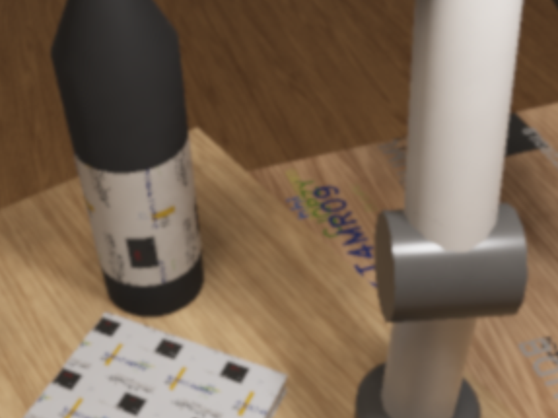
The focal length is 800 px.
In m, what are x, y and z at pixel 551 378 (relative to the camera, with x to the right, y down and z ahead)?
(0.209, 0.131, 0.624)

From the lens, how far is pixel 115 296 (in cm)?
66.9

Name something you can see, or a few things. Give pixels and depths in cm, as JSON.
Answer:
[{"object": "bottle", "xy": [129, 129], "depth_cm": 54.7}]

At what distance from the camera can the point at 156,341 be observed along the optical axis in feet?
2.062

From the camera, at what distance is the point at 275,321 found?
2.190ft

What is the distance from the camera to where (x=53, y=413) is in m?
0.576

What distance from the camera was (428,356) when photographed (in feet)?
1.620

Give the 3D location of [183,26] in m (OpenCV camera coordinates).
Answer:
(-0.294, -0.553, 2.491)

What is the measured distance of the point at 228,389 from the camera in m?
0.592

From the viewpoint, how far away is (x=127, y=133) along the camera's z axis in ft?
1.800

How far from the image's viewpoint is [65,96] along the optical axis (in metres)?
0.546
